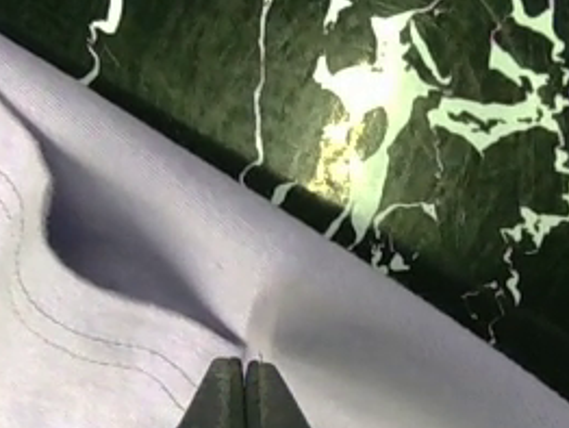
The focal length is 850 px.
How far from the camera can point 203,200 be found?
6.26 inches

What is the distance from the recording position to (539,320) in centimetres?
14.6

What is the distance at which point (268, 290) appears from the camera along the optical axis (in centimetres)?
15.5

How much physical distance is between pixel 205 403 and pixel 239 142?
6.0 centimetres

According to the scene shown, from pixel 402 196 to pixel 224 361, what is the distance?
43 millimetres

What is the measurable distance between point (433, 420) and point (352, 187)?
0.143ft

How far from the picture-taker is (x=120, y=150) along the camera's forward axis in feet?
0.539

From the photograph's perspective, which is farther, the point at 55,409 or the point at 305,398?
the point at 55,409

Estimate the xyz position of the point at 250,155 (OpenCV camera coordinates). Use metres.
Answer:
(-0.007, -0.011, 0.164)

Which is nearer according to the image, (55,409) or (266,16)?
(266,16)

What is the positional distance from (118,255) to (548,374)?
0.085 meters

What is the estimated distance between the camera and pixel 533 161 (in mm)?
142

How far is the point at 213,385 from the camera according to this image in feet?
0.422

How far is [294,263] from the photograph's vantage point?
0.501 ft

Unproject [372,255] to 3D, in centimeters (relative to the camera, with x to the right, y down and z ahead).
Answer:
(1.6, 0.8, 15.7)

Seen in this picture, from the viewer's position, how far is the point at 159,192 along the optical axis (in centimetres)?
16.2

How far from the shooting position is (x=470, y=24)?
14.3 centimetres

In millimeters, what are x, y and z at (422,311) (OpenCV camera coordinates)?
(24, 17, 148)

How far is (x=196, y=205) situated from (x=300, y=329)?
30 millimetres

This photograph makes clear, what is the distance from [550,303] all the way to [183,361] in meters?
0.070
